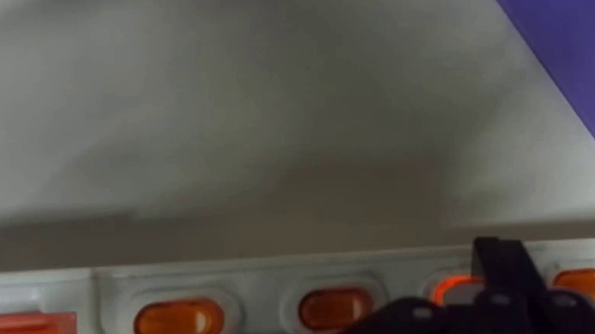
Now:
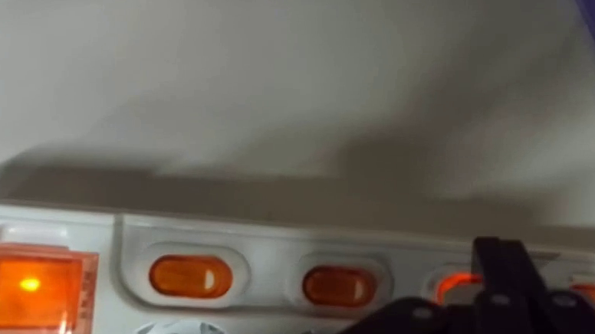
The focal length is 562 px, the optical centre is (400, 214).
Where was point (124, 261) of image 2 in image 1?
[105, 317]
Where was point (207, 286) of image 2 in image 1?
[198, 330]
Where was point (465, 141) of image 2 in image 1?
[425, 152]
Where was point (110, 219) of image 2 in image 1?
[85, 273]
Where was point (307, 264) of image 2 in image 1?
[300, 291]
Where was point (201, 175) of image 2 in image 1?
[165, 224]
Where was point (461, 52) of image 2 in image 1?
[406, 68]
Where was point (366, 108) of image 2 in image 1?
[324, 133]
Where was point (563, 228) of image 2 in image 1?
[532, 222]
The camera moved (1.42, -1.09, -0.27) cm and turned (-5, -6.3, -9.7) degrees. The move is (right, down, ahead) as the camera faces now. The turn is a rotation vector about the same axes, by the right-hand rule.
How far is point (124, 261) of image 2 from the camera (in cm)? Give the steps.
In image 1: (105, 317)
Lens distortion: small
Without the rotation = (105, 317) rotated by (5, 6.3, 9.7) degrees = (173, 220)
Disparity in x = 173 - 124 = 49 px
Pixels from centre = 173 - 400 = -227 px
Depth = (focal length * move right - pixels from centre * move ahead) / disparity = (562 * 1.42 - (-227) * (-0.27)) / 49 = (798.04 - 61.29) / 49 = 736.75 / 49 = 15.0 cm
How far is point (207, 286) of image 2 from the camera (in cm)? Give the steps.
In image 1: (198, 330)
Lens distortion: small
Without the rotation = (198, 330) rotated by (5, 6.3, 9.7) degrees = (255, 248)
Disparity in x = 255 - 207 = 48 px
Pixels from centre = 255 - 400 = -145 px
Depth = (focal length * move right - pixels from centre * move ahead) / disparity = (562 * 1.42 - (-145) * (-0.27)) / 48 = (798.04 - 39.15) / 48 = 758.89 / 48 = 15.8 cm
